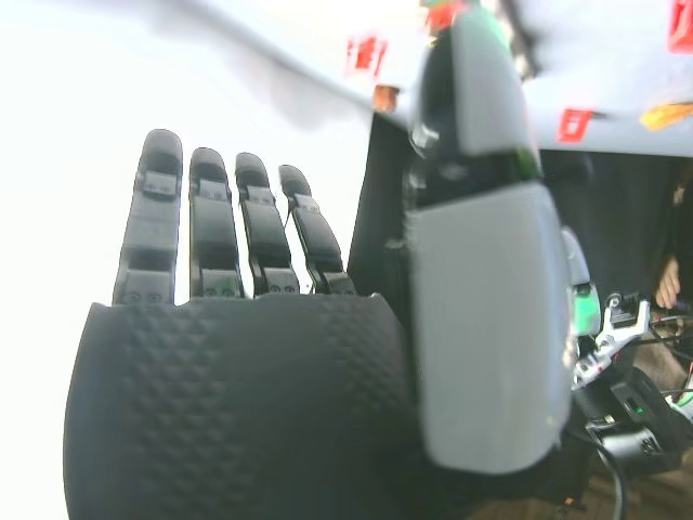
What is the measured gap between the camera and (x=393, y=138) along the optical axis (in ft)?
2.111

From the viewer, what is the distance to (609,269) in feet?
2.627

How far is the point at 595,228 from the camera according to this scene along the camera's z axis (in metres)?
0.789

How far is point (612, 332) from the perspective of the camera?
0.382 meters

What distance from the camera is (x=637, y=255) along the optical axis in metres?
0.790

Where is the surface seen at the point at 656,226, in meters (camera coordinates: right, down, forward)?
(0.726, -0.102, 0.780)

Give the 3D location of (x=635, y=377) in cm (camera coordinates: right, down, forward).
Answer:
(29.8, 11.2, 34.5)

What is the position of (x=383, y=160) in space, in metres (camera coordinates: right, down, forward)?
(0.062, -0.200, 0.627)

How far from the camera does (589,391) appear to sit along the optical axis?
0.359 meters

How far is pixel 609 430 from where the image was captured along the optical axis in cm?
35.4

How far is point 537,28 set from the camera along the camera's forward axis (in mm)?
299

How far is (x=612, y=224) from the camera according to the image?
78.2 centimetres
